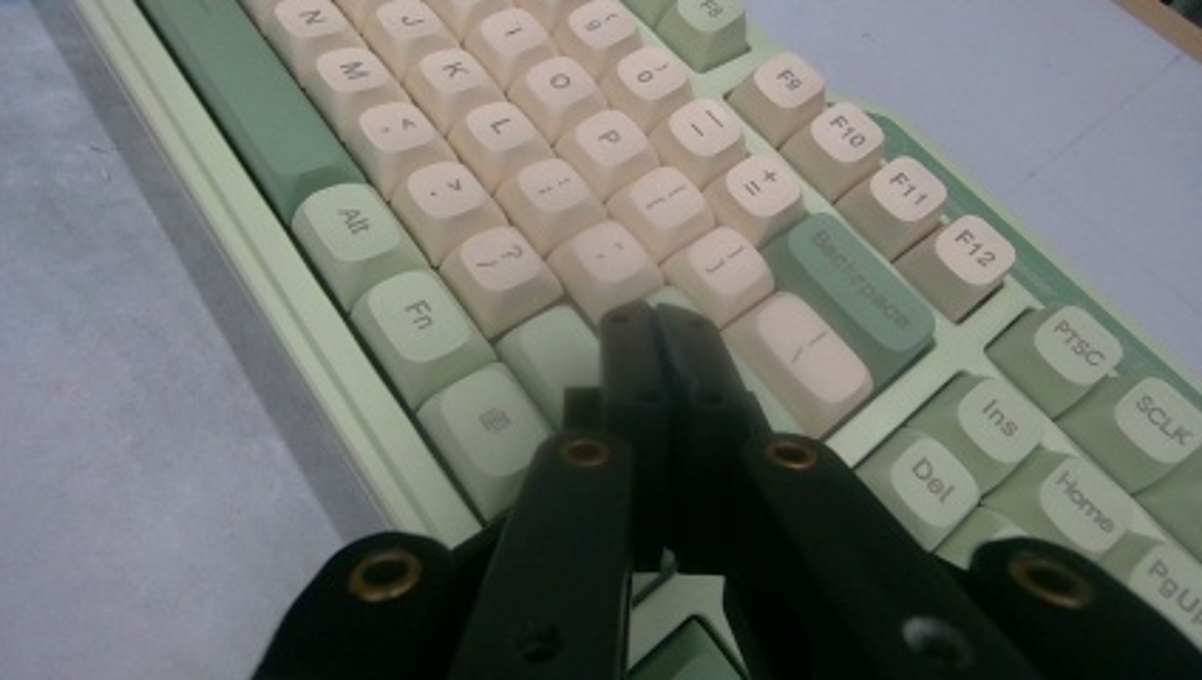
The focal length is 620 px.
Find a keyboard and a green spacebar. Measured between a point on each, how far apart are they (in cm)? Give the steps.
Keyboard: at (477, 168), depth ≈ 12.9 cm
Green spacebar: at (299, 162), depth ≈ 11.8 cm
Difference in the image plane ≈ 3.3 cm
Depth difference = 12.9 − 11.8 = 1.1 cm
Total distance = √(difference in the image plane² + depth difference²) = √(3.3² + 1.1²) = 3.5 cm
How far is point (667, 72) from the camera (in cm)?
14.2
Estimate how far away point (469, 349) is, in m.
0.11
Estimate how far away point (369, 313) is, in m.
0.11
